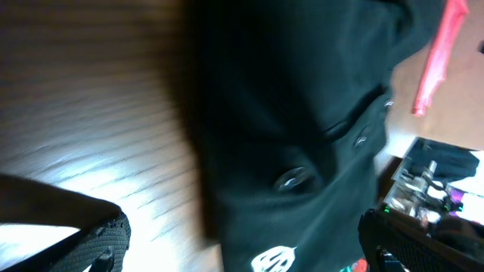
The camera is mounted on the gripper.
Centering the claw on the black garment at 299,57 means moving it 0.8 inches to the right and 2.4 inches up.
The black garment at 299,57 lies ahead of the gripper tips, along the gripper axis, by 0.7 inches.
